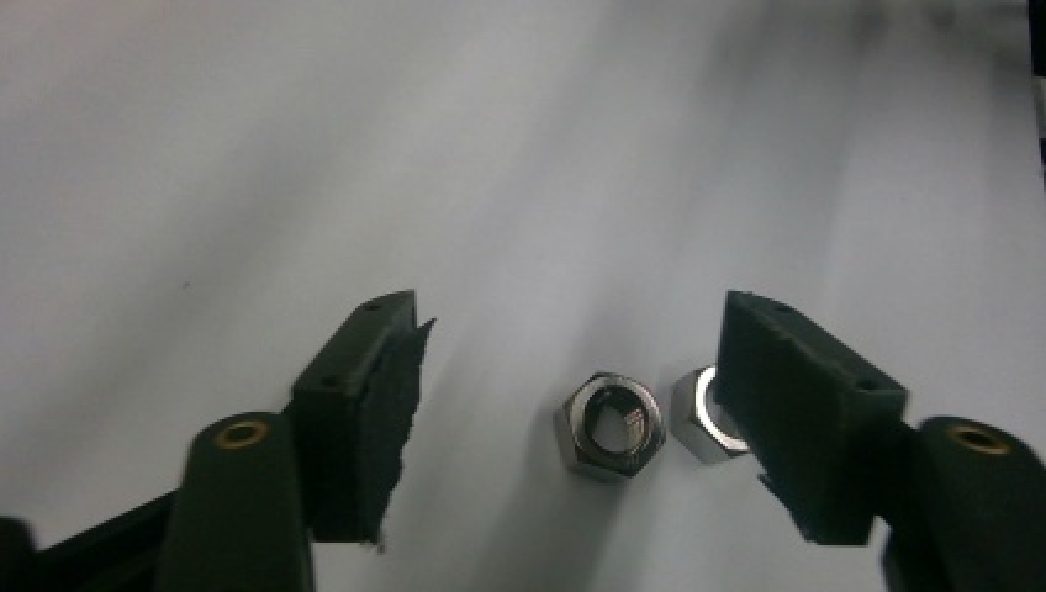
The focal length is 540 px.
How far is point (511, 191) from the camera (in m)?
0.151
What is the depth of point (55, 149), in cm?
13.1
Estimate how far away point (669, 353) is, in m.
0.137
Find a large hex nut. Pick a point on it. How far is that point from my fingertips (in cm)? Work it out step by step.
Where the fingertips would meet: at (568, 331), depth ≈ 11.4 cm
Large hex nut: at (613, 390), depth ≈ 11.7 cm
Ahead = object depth − fingertip depth = 11.7 − 11.4 = 0.3 cm
Right of the fingertips ≈ 1.0 cm
Down from the fingertips ≈ 1.3 cm
Straight-line distance = √(ahead² + right² + down²) = √(0.3² + 1.0² + 1.3²) = 1.7 cm
